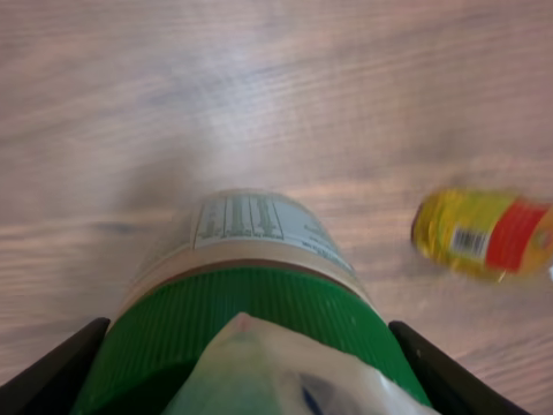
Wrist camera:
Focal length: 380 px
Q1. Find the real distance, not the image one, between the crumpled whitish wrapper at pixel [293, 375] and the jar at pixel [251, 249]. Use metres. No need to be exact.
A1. Roughly 0.03 metres.

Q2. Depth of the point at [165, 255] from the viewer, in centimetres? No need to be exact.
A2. The camera is 9 centimetres from the point at [165, 255].

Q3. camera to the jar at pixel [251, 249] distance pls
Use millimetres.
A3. Close to 78 millimetres.

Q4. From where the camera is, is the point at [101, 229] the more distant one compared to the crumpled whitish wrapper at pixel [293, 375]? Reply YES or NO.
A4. YES

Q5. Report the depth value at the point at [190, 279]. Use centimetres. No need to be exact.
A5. Roughly 7 centimetres.

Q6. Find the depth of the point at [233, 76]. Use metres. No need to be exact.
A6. It's 0.27 metres away.

